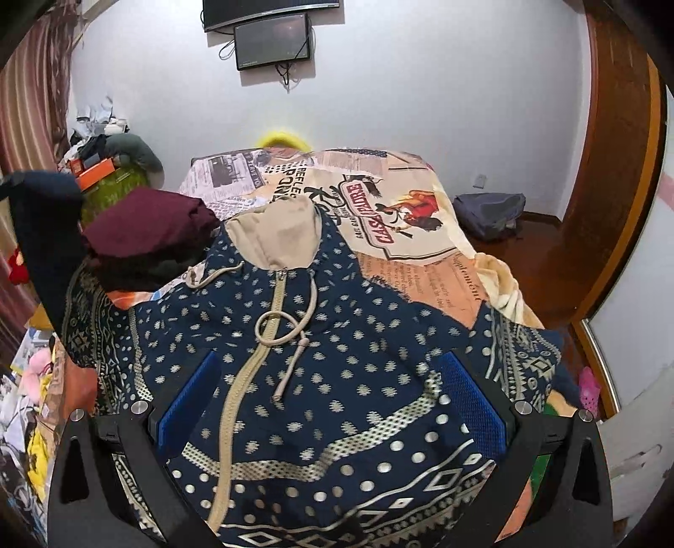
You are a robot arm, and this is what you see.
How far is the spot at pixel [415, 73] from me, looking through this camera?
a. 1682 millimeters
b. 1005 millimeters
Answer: b.
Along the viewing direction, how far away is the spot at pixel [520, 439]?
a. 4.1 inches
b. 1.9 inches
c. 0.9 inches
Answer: b.
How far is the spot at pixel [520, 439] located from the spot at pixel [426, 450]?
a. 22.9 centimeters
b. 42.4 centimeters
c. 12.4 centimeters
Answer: c.
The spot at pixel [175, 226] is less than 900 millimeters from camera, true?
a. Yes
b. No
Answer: a.
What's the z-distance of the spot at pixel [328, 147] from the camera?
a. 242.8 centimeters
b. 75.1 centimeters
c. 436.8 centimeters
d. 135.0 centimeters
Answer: d.
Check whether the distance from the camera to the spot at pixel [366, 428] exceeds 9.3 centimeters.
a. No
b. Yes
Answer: b.
